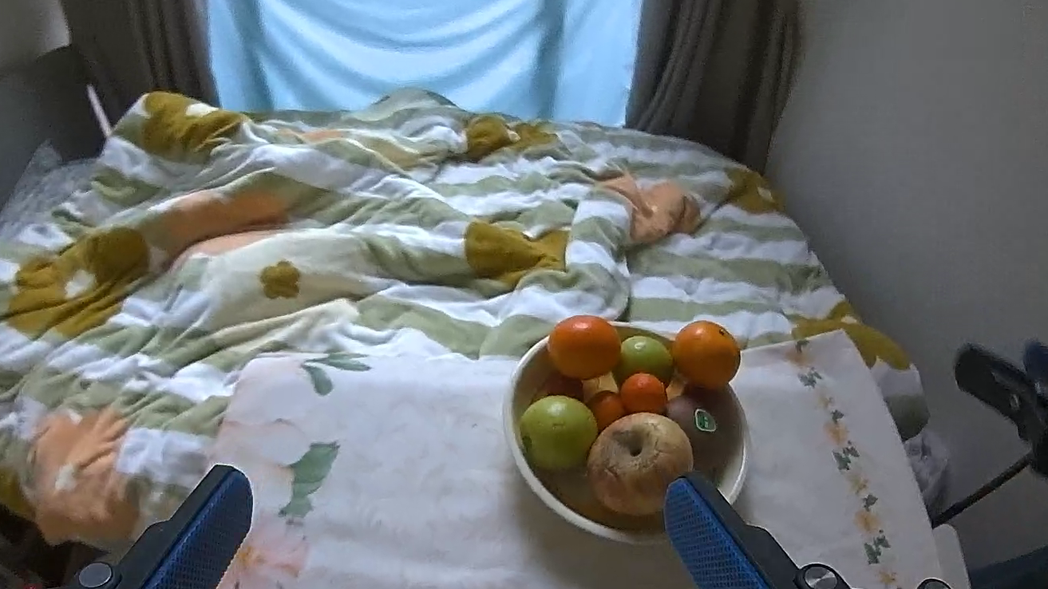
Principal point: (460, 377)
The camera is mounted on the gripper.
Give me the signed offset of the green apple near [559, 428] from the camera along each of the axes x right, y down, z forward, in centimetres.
6.5, 6.6, 32.4
